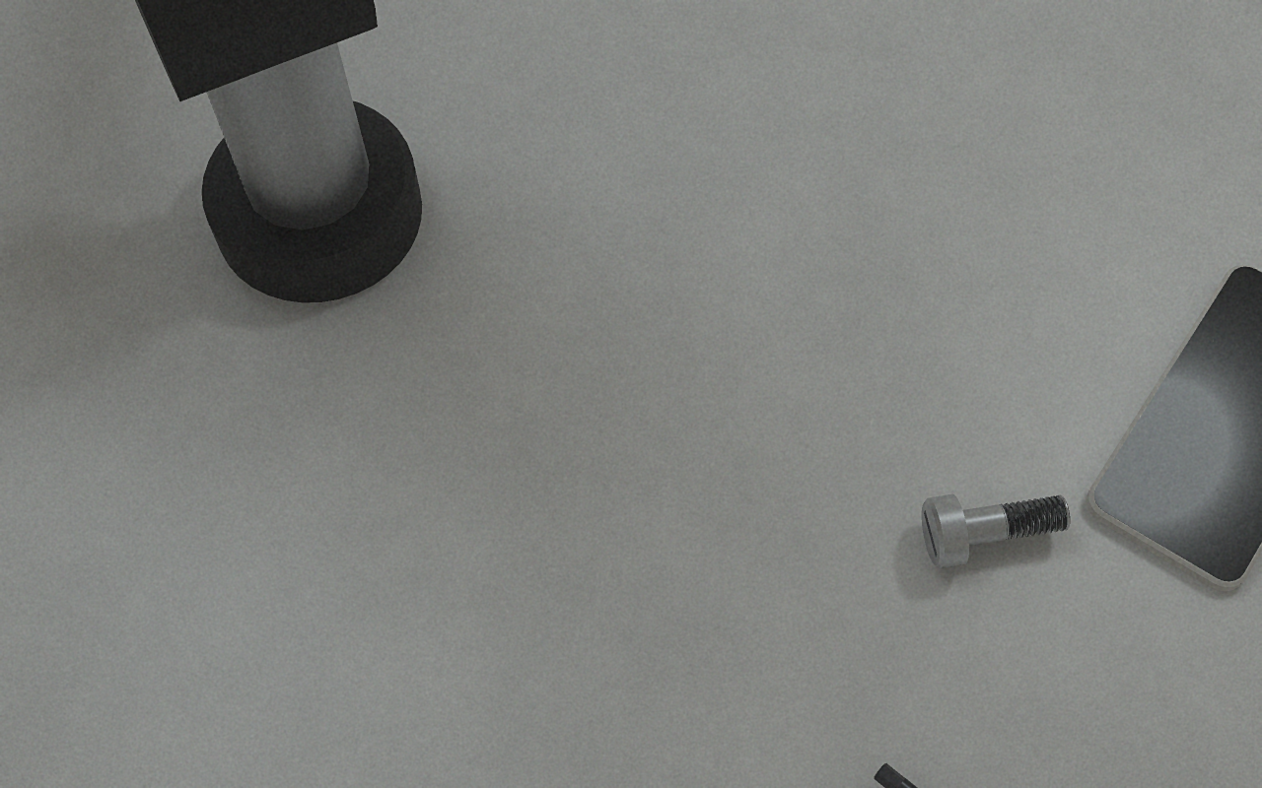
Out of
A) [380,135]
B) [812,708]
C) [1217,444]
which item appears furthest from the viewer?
[380,135]

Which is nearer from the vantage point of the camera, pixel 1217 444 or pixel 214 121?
pixel 1217 444

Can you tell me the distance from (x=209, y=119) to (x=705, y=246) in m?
0.26

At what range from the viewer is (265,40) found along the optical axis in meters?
0.63

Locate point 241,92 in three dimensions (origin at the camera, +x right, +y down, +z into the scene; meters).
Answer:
(-0.157, -0.122, 0.665)

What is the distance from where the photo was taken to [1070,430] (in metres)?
0.74

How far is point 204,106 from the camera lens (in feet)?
2.72

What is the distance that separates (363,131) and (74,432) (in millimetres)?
192

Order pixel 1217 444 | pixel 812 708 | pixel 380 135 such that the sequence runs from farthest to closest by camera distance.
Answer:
pixel 380 135 → pixel 1217 444 → pixel 812 708

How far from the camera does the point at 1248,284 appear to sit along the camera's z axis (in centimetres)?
76.7

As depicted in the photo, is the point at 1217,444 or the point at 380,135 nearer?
the point at 1217,444

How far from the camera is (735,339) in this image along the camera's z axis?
0.77 metres

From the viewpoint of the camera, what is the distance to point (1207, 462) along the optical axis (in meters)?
0.73

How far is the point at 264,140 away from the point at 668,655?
0.904 feet

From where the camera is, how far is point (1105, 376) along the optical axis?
75.5 centimetres

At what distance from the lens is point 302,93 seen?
674mm

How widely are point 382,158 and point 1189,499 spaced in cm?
39.5

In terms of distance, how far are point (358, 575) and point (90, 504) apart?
4.96 inches

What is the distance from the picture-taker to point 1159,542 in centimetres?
70.9

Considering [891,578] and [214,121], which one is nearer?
[891,578]

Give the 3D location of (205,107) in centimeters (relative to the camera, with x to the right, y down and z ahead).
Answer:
(-21.4, -14.4, 82.9)

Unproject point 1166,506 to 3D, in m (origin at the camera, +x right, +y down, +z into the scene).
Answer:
(0.232, 0.049, 0.716)

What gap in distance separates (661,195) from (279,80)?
0.696 ft
